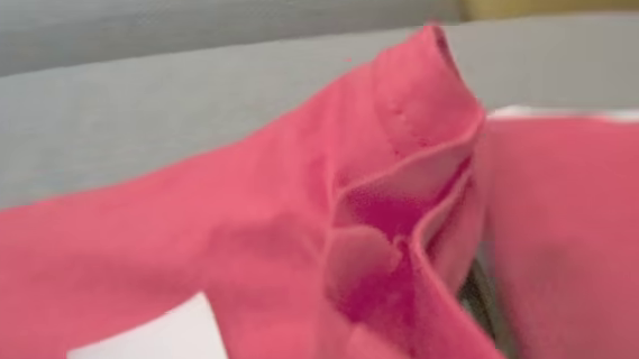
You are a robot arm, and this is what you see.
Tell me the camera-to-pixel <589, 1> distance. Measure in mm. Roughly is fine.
418 millimeters
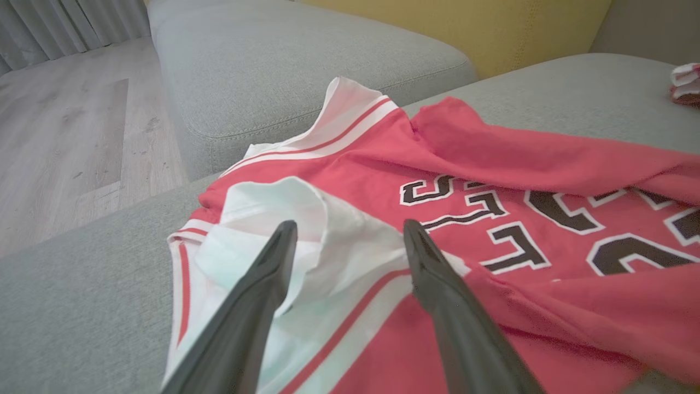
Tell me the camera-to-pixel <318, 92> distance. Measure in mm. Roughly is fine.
398 millimeters
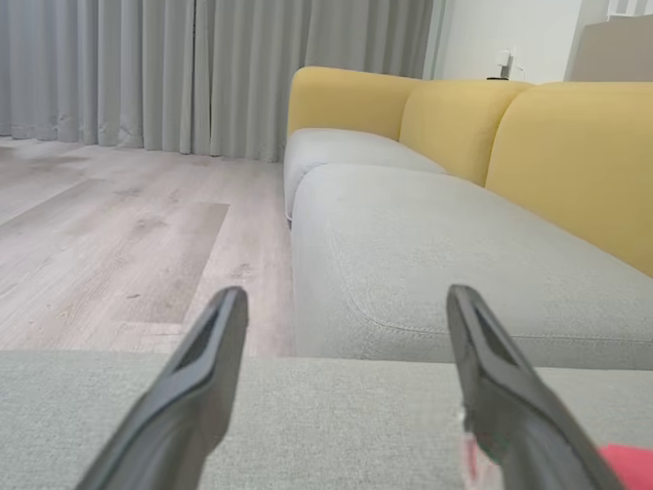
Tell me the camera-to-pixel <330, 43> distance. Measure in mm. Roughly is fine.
3488 millimeters
